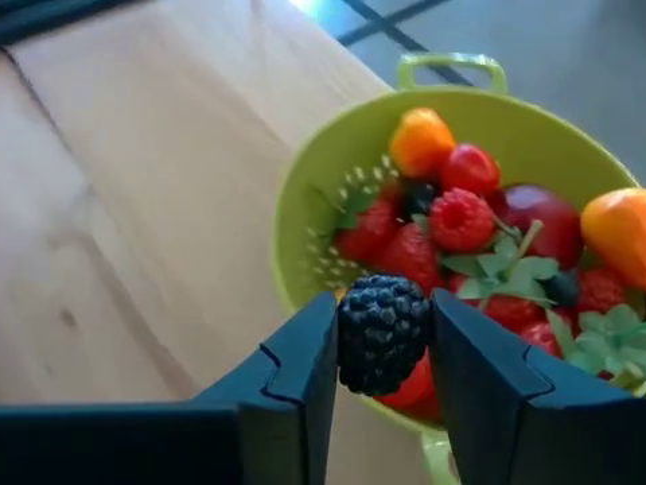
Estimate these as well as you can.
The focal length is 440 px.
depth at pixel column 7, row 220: 41.7cm.
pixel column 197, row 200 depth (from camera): 25.3cm.
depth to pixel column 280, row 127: 28.1cm.
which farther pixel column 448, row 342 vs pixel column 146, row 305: Pixel column 146, row 305.
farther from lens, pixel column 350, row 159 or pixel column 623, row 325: Pixel column 350, row 159.
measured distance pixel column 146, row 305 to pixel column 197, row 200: 16.5cm.
